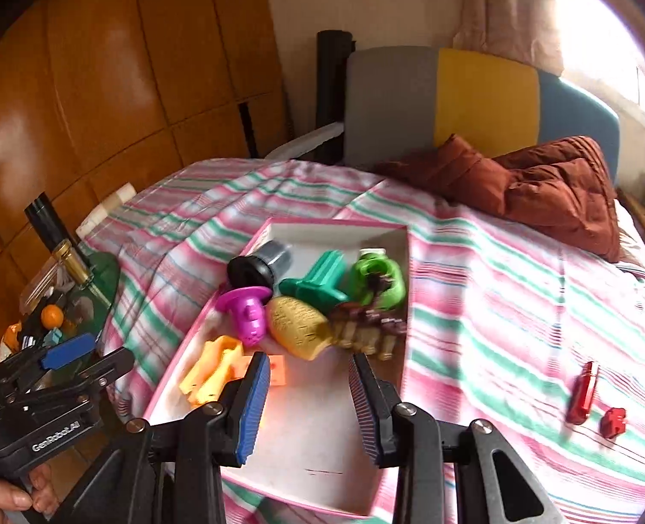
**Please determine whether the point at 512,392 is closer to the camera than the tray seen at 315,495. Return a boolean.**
false

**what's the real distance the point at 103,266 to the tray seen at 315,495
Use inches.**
21.4 inches

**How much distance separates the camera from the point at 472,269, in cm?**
26.9 centimeters

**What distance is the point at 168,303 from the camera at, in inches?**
11.6 inches

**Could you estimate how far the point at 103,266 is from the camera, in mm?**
399 millimeters

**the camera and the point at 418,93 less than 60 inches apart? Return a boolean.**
true

